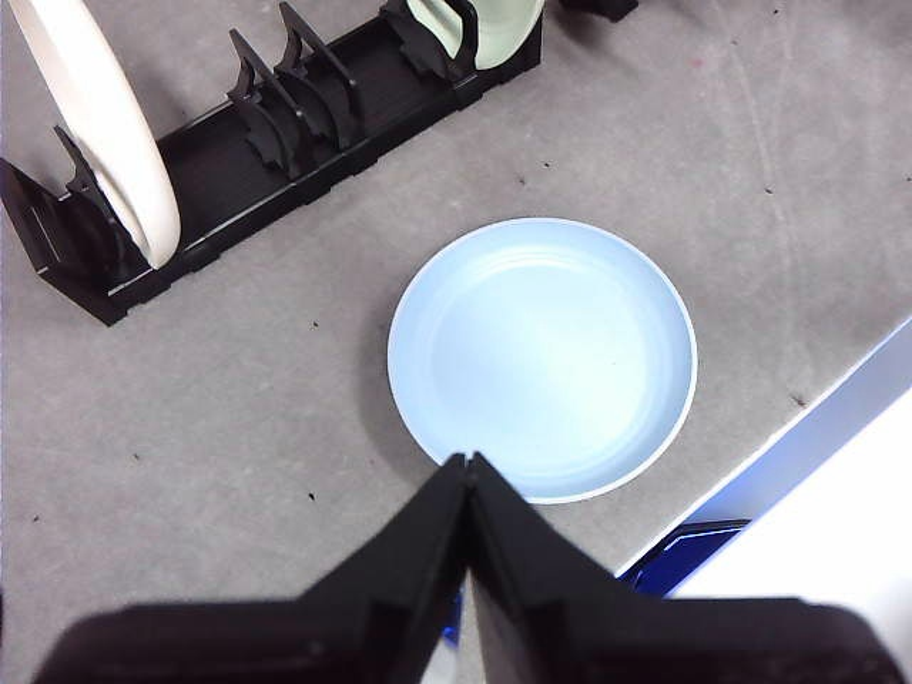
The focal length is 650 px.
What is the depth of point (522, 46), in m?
0.511
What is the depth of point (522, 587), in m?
0.080
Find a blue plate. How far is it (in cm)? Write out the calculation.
Location: (543, 352)
Endpoints: (402, 297), (684, 415)
Size in pixels = sqrt((684 - 402)^2 + (415 - 297)^2) = 306 px
Physical size ≈ 20.2 cm
Depth = focal length * physical size / size in pixels = 650 * 20.2 / 306 = 42.9 cm
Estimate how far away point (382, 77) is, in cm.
54.5
